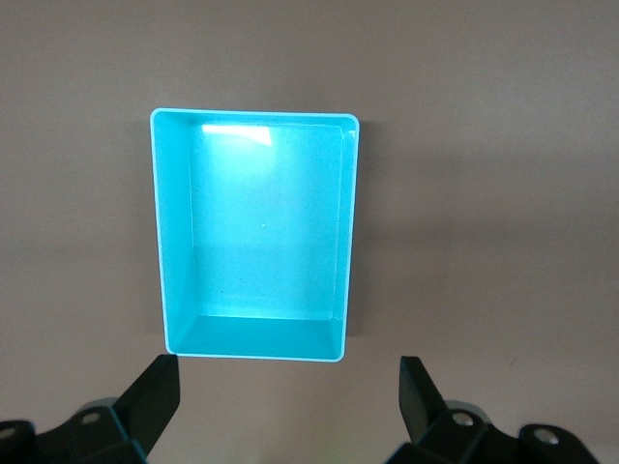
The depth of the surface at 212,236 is 57.1 cm.
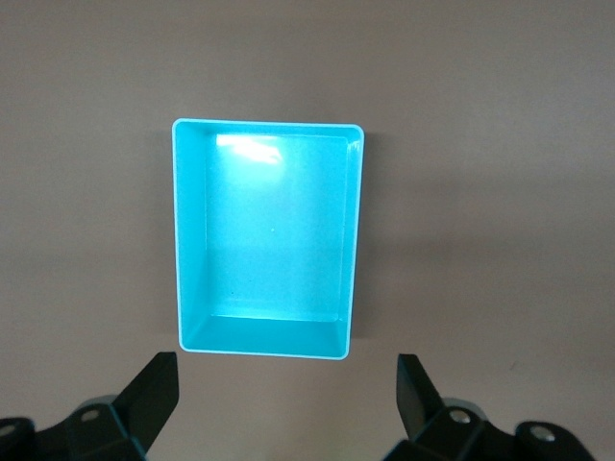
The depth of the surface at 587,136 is 55.4 cm.
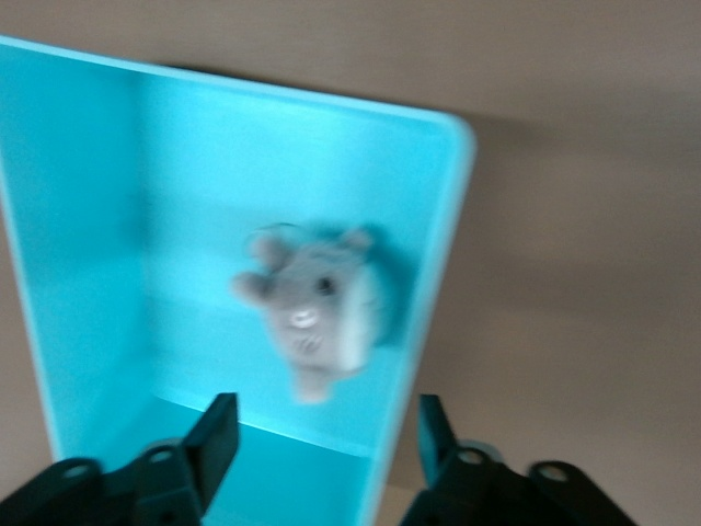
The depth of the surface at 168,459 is 11.3 cm.
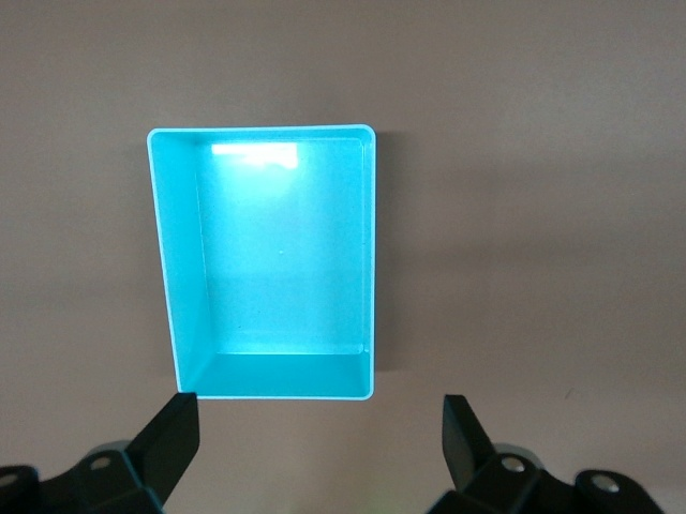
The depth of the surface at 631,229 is 55.1 cm.
